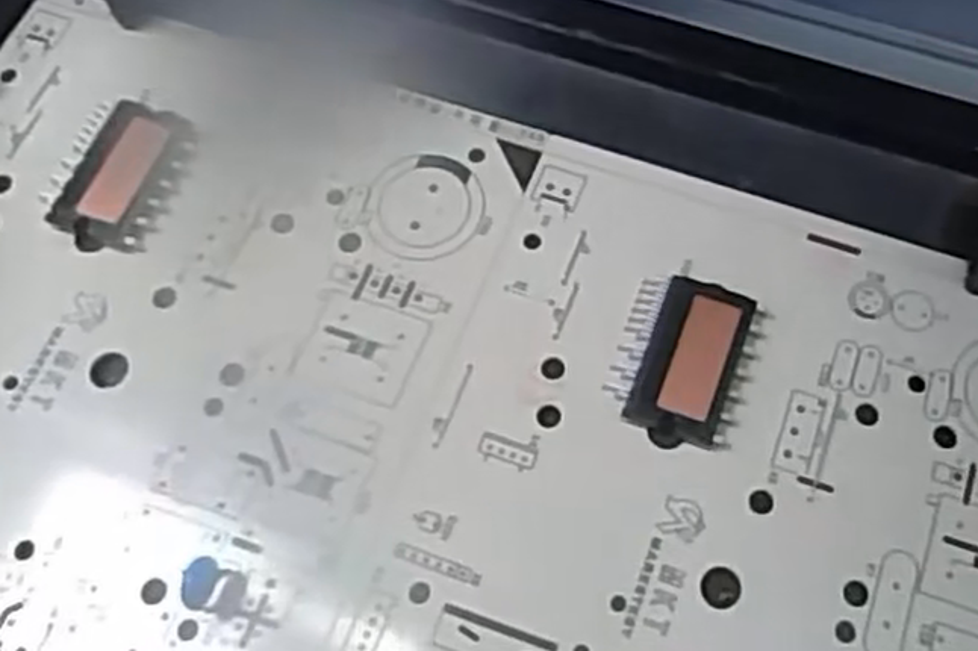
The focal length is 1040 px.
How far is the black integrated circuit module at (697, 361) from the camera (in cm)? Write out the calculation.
Edges: (714, 283), (660, 447)
Physical size ≈ 3.5 cm
Apparent size = √((714 − 660)² + (447 − 283)²) = 173 px
Distance from the camera = focal length × physical size ÷ apparent size = 1040 × 3.5 ÷ 173 = 21.0 cm
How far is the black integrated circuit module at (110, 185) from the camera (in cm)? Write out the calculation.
Edges: (155, 109), (78, 250)
Physical size ≈ 3.5 cm
Apparent size = √((155 − 78)² + (250 − 109)²) = 161 px
Distance from the camera = focal length × physical size ÷ apparent size = 1040 × 3.5 ÷ 161 = 22.6 cm
